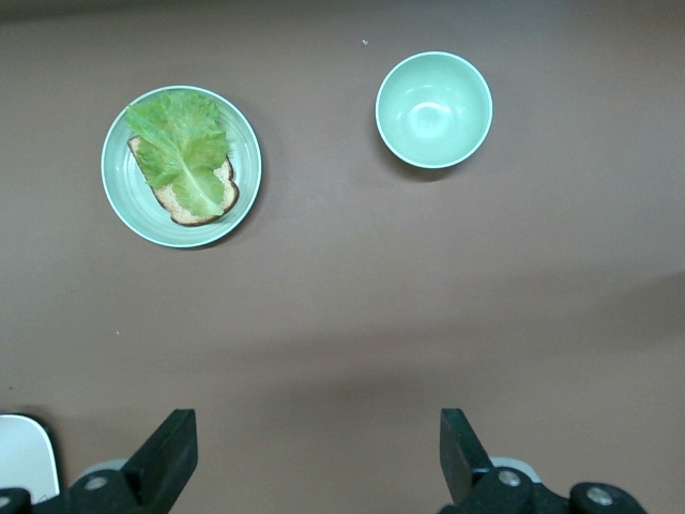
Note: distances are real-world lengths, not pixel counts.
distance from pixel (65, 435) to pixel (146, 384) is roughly 130 mm
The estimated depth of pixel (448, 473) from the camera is 137 mm.
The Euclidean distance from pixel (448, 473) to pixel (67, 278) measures 571 mm.
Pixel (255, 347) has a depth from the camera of 541 mm.
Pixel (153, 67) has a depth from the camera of 532 mm.
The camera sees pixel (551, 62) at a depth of 526 mm.
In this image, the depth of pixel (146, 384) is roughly 545 mm.
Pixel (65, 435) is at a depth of 549 mm.
